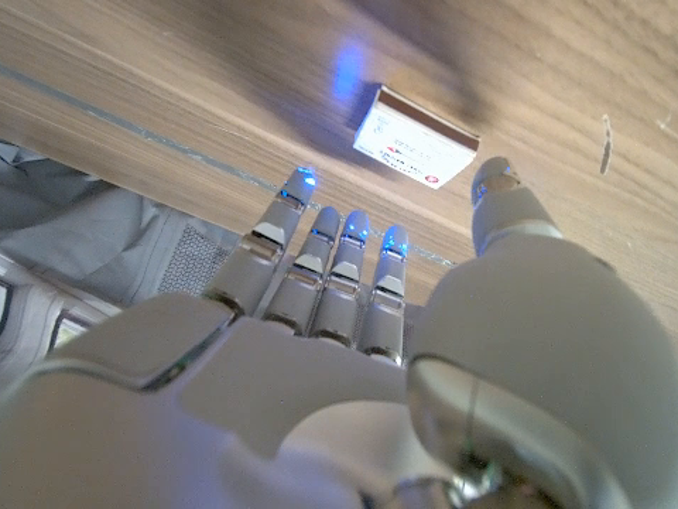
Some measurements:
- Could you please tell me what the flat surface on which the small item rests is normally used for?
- It is normally used for placing things on or working at.
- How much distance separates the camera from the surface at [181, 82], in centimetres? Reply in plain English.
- The depth of the surface at [181, 82] is 20.0 centimeters.
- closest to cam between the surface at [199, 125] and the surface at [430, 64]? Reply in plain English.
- Between the surface at [199, 125] and the surface at [430, 64], the lens is nearest to the surface at [430, 64].
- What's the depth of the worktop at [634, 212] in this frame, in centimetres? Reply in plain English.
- From the viewpoint of this photo, the worktop at [634, 212] is 16.2 centimeters away.
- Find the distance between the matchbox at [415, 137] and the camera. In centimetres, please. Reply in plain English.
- Looking through the camera, the matchbox at [415, 137] is about 14.9 centimeters away.
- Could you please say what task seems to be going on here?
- A robotic hand seems to be reaching to pick up a small white box.
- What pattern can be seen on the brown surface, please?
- It has a streaky wood-grain pattern.
